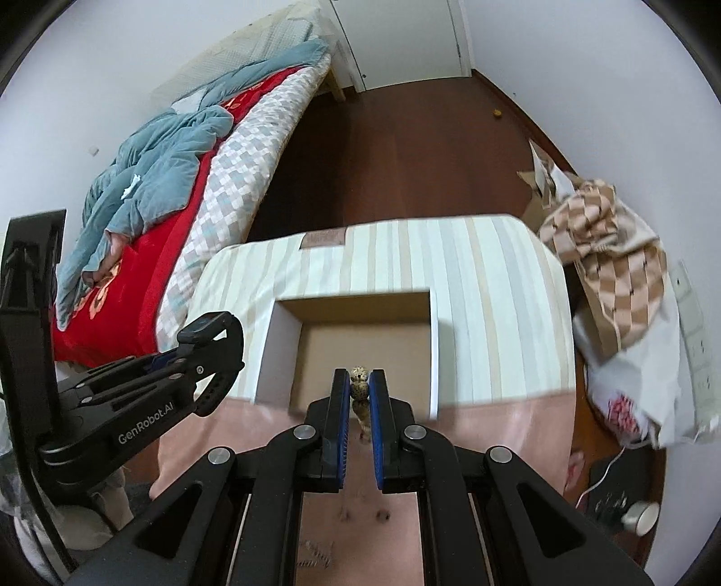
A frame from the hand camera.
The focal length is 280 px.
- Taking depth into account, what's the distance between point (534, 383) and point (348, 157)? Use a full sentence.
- The direct distance between point (534, 383) and point (348, 157) works out to 133.6cm.
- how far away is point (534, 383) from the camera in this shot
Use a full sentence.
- In camera coordinates, point (534, 383) has a depth of 24.4cm.
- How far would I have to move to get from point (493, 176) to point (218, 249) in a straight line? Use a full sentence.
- The estimated distance from point (218, 249) to point (493, 176) is 104.1cm.
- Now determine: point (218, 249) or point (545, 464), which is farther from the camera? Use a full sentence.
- Between point (218, 249) and point (545, 464), the greater distance from the camera belongs to point (218, 249).
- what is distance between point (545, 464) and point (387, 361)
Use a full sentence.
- The 3D distance between point (545, 464) and point (387, 361) comes to 21.5cm.
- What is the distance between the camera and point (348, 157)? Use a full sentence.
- The camera is separated from point (348, 157) by 126.1cm.
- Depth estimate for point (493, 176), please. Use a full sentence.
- The distance from the camera to point (493, 176) is 95.9cm.
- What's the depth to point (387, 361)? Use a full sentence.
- The z-distance from the camera to point (387, 361) is 30.5cm.
